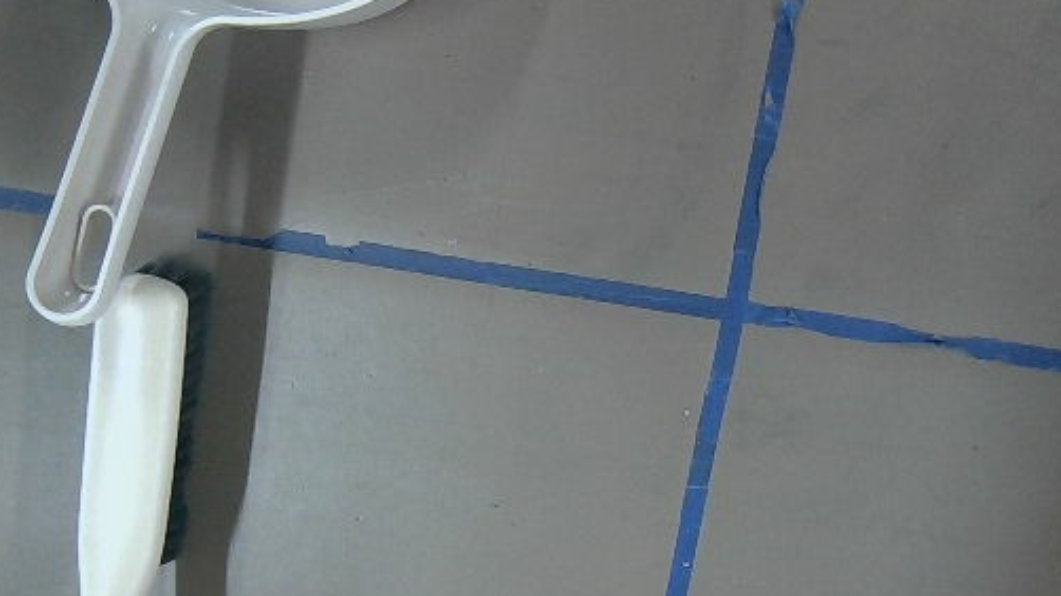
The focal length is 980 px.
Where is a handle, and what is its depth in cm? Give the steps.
Position in the image: (75, 275)
Opposite edges: (58, 323), (159, 7)
Size in pixels = sqrt((159 - 58)^2 + (323 - 7)^2) = 332 px
Real size ≈ 12.8 cm
Depth = focal length * real size / size in pixels = 980 * 12.8 / 332 = 37.8 cm
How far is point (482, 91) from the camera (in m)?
0.439
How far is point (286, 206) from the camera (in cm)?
45.2
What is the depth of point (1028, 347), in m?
0.445
